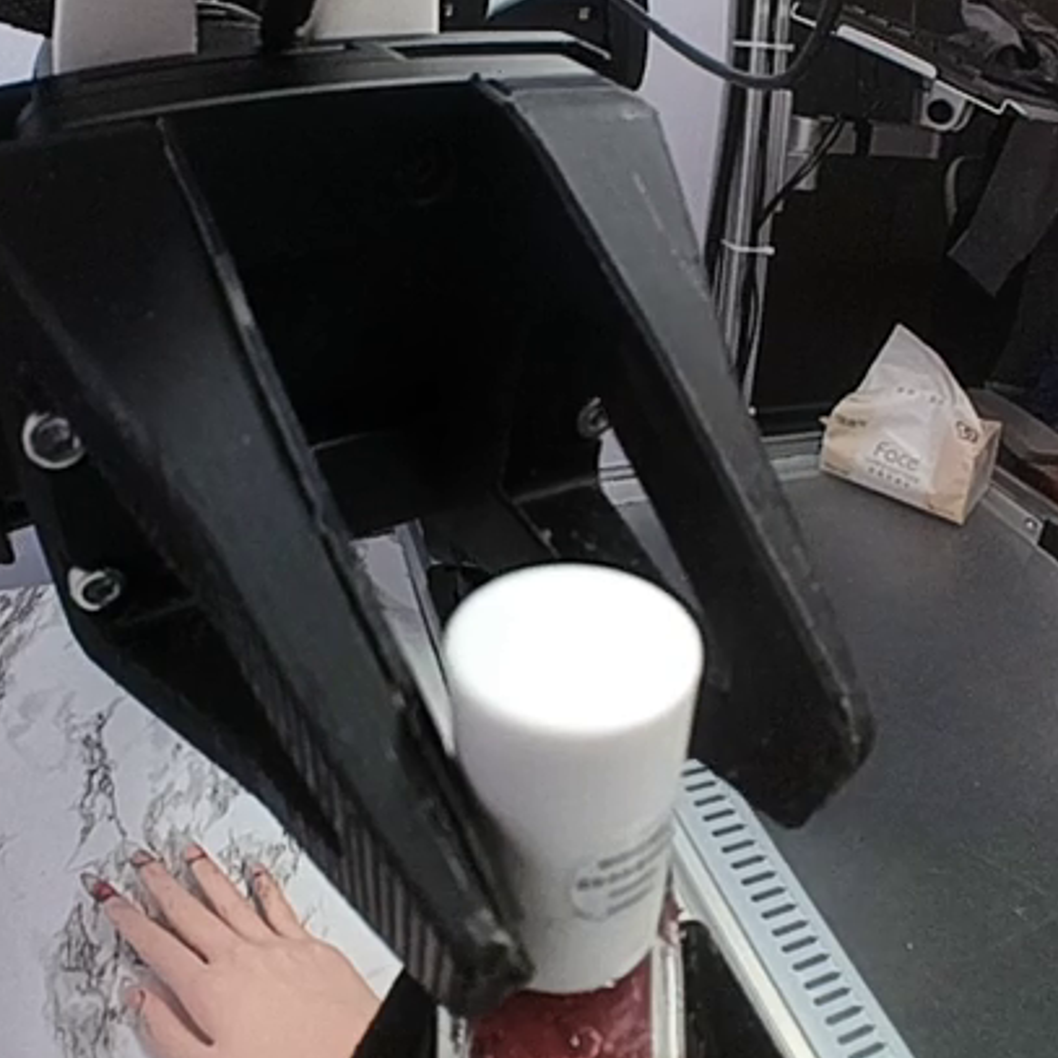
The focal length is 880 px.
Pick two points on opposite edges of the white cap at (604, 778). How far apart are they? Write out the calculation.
Actual span ≈ 1.3 cm
Endpoints: (469, 778), (679, 778)
Apparent span = 679 − 469 = 210 px
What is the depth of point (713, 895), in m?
0.39
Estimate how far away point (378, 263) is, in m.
0.10
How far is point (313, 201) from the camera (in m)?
0.09
